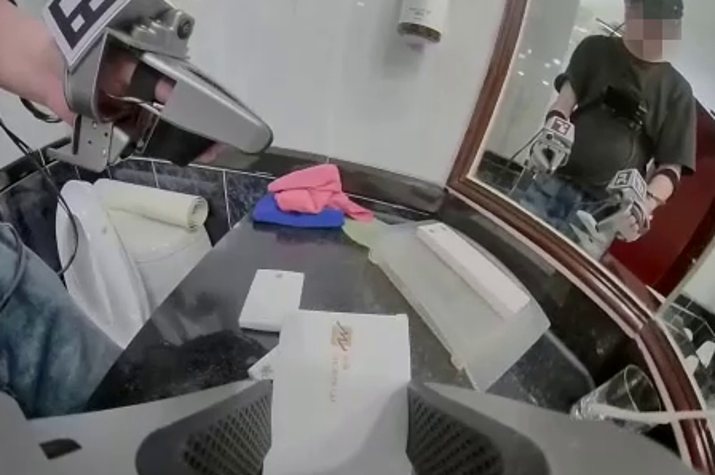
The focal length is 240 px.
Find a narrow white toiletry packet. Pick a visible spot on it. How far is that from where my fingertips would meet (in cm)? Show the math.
Where the fingertips would meet: pixel (326, 371), depth ≈ 10.7 cm
Narrow white toiletry packet: pixel (276, 290), depth ≈ 28.1 cm
Forward = object depth - fingertip depth = 28.1 - 10.7 = 17.4 cm
Right of the fingertips ≈ -6.9 cm
Down from the fingertips ≈ -1.4 cm
Straight-line distance = sqrt(forward^2 + right^2 + down^2) = sqrt(17.4^2 + (-6.9)^2 + (-1.4)^2) = 18.8 cm
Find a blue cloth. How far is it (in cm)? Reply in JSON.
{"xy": [265, 211], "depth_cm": 39.8}
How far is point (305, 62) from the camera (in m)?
0.341
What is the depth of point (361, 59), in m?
0.325
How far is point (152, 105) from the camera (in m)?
0.116
